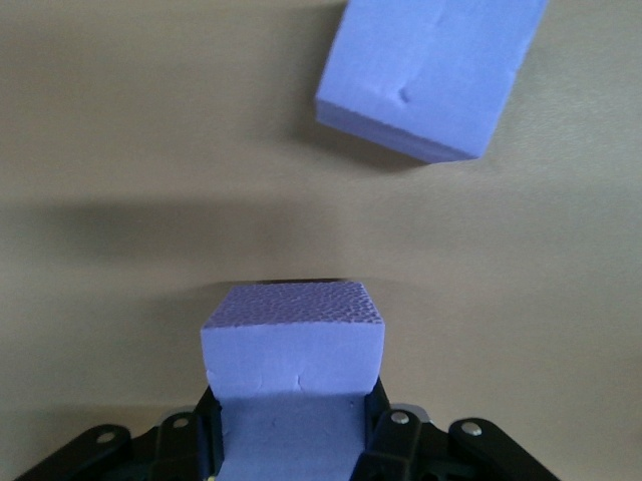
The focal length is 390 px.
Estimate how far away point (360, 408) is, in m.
0.134
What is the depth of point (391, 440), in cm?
10.3
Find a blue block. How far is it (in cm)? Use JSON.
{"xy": [419, 74], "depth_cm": 12.6}
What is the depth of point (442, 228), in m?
0.194
